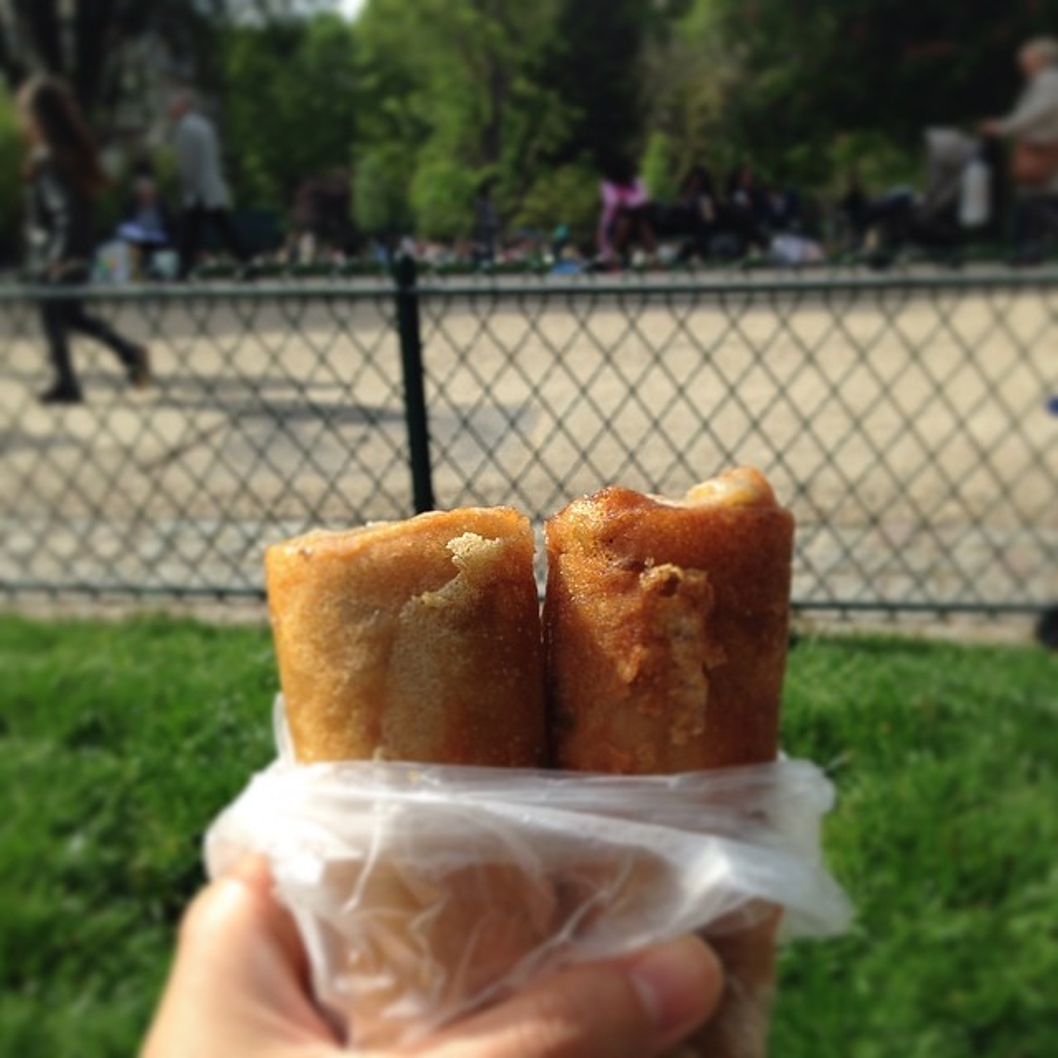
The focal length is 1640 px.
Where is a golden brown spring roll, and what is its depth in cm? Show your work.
Pixel: (420, 701)
Edges: (400, 523), (445, 1004)
Size in the image = √((445 - 400)² + (1004 - 523)²) = 483 px
Actual size ≈ 6.7 cm
Depth = focal length · actual size / size in the image = 1640 · 6.7 / 483 = 22.7 cm
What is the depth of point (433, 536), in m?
0.223
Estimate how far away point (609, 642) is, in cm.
22.5
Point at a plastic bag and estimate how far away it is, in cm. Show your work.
Pixel: (518, 873)
Edges: (210, 873), (815, 853)
Size in the image = √((815 - 210)² + (873 - 853)²) = 605 px
Actual size ≈ 8.7 cm
Depth = focal length · actual size / size in the image = 1640 · 8.7 / 605 = 23.6 cm
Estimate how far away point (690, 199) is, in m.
0.290
